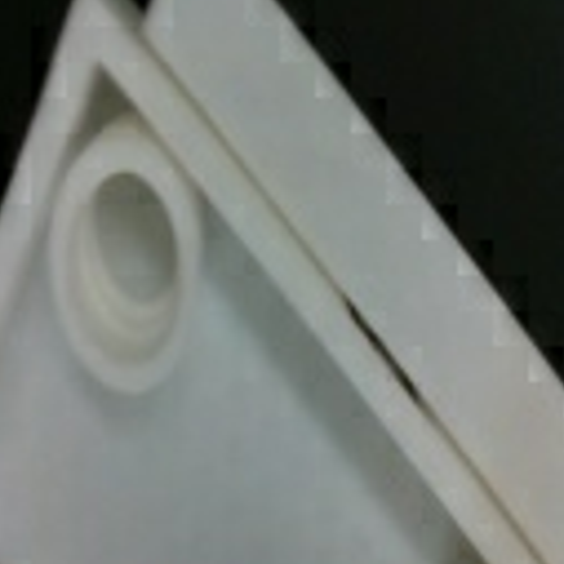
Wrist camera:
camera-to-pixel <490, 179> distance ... 0.188 m
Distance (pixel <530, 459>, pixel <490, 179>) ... 0.043 m
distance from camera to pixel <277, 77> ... 0.155 m
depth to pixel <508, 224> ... 0.190 m
